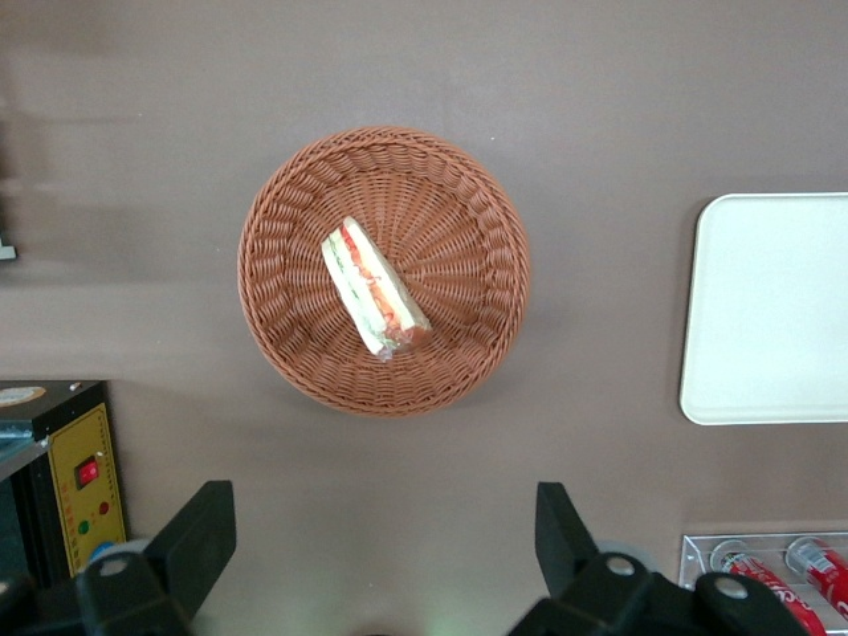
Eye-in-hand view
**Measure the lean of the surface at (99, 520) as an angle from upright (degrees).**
1 deg

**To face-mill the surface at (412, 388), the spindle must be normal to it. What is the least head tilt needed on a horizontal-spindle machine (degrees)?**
38 deg

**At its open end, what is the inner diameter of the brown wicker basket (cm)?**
27 cm

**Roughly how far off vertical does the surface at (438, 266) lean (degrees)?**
89 deg

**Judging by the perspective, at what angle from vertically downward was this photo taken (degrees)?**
12 deg

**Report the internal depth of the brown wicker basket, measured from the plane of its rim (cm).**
4 cm

